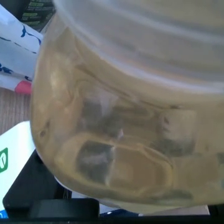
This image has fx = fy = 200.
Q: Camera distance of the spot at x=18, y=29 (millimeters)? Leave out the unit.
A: 143
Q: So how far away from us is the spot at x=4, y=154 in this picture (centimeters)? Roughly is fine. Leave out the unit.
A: 17
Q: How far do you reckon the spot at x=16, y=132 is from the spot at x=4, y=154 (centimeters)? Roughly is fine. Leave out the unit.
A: 2
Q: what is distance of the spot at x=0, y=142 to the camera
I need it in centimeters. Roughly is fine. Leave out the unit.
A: 18
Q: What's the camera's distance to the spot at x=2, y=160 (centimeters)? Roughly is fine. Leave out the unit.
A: 17
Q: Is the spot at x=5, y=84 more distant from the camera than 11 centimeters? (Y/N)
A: Y
